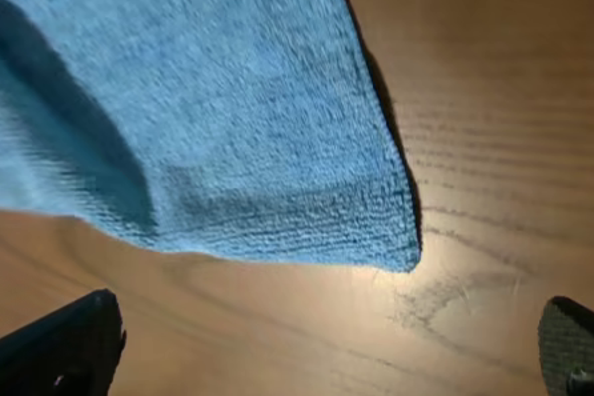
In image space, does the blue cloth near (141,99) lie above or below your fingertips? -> Above.
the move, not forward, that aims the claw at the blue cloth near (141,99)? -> Left 89 mm, up 16 mm.
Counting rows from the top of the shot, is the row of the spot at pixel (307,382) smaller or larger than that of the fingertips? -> Larger.
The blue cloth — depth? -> 206 mm.
